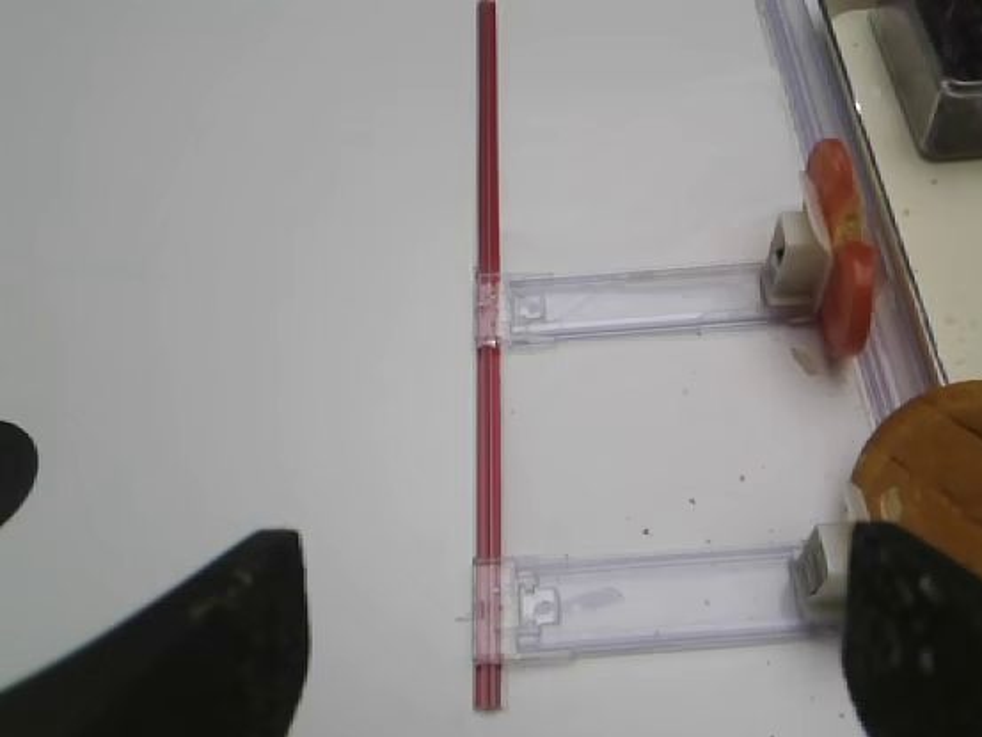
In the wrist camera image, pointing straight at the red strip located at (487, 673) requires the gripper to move down.
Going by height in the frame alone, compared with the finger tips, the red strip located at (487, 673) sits lower.
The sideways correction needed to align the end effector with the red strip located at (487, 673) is 1.2 inches to the left.
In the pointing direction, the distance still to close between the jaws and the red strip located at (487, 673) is 6.1 inches.
